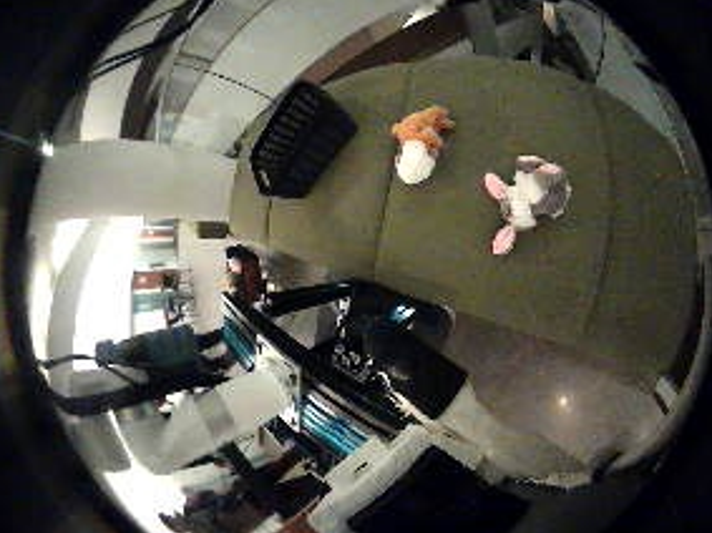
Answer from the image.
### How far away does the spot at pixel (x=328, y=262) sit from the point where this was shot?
Approx. 60.9 cm

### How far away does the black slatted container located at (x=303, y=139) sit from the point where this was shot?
Approx. 43.7 cm

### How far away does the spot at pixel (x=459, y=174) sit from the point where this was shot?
Approx. 36.4 cm

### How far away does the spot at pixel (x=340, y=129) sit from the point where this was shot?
Approx. 46.9 cm

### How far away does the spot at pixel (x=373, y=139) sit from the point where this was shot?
Approx. 48.1 cm

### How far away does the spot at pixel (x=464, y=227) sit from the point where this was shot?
Approx. 37.1 cm

